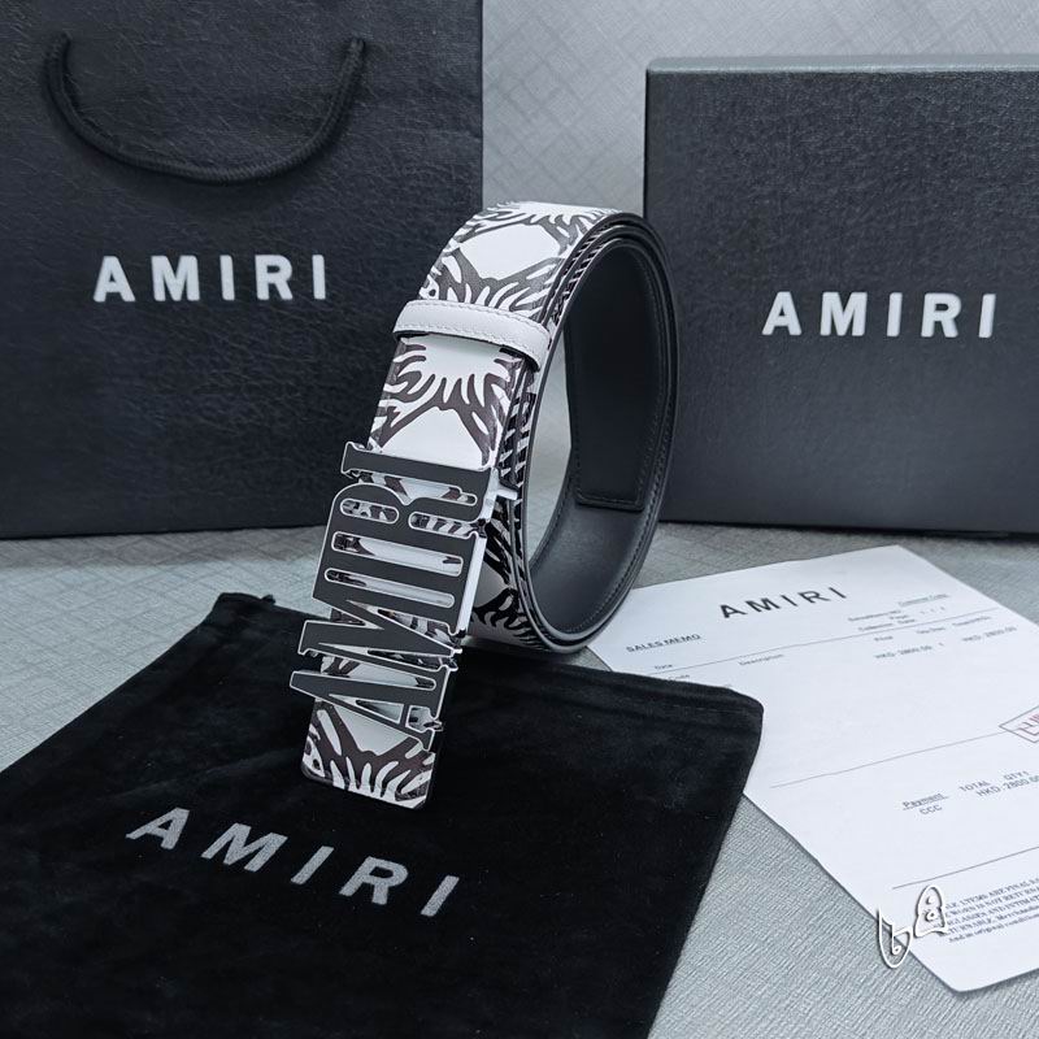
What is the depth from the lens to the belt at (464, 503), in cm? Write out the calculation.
Edges: (570, 205), (419, 805)
Actual size parallel to the image plane ~ 20.3 cm
Size in the image = sqrt((570 - 419)**2 + (805 - 205)**2) = 619 px
Focal length ~ 1320 px
Distance from the camera = focal length * actual size / size in the image = 1320 * 20.3 / 619 = 43.3 cm
